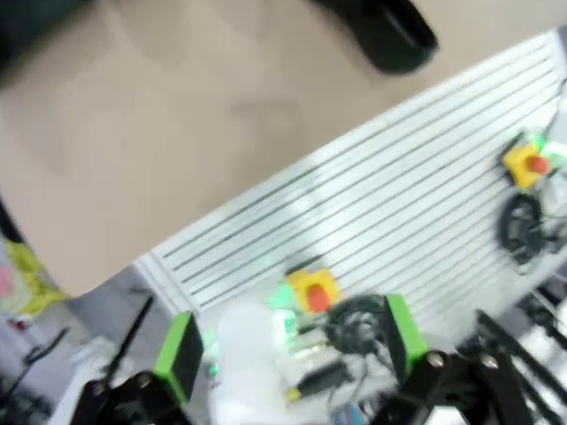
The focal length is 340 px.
Q: Is pixel (549, 260) out past 100 centimetres from the camera? Return a boolean.
A: false
Q: Determine whether pixel (468, 337) is positioned farther from the camera than pixel (31, 87). Return a boolean.
A: true
Q: Next, the distance between pixel (207, 29) and pixel (330, 309). Spell it out.
A: fifty-four centimetres
Q: How much is the distance from pixel (214, 362) to pixel (506, 208)? Spell it out.
A: seventy centimetres
Q: Looking at this photo, what's the depth of pixel (330, 309)? Spell it out.
A: sixty-five centimetres
Q: Estimate the distance that separates pixel (549, 260) and pixel (468, 337). Spell it out.
A: thirty centimetres
